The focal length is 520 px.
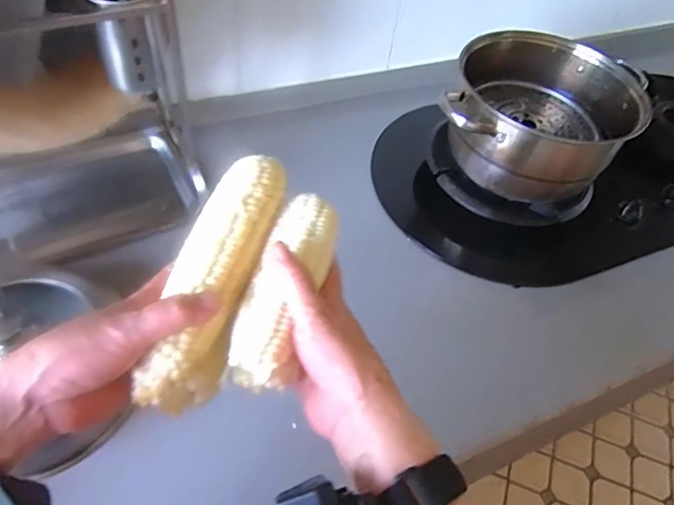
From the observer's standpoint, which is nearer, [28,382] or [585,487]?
[28,382]

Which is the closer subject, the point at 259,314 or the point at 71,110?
the point at 259,314

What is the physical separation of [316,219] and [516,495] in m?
1.256

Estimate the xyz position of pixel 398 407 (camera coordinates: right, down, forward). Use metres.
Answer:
(0.035, 0.087, 0.291)

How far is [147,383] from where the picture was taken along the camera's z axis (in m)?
0.296

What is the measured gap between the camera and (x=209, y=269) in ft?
1.055

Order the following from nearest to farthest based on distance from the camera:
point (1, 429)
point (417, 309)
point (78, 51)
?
point (1, 429)
point (78, 51)
point (417, 309)

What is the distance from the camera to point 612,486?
1.364m

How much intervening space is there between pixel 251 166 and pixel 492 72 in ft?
2.011

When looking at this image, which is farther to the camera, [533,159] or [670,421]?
[670,421]

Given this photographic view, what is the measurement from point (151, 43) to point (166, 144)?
0.260 m

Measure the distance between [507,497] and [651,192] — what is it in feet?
2.747

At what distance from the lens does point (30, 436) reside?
0.273 meters

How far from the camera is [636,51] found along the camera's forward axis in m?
1.327

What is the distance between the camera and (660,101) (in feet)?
3.511

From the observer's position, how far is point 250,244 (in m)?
0.344

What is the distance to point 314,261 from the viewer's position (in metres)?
0.346

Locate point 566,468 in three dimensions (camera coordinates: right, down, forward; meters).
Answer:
(0.616, 0.577, 1.386)

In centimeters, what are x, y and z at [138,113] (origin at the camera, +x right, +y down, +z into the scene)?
(-32.2, -22.7, 84.1)

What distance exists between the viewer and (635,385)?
1.362 metres

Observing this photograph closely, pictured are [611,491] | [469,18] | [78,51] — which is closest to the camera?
[78,51]

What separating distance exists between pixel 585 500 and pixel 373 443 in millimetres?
1340

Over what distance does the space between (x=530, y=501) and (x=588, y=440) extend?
0.843 feet
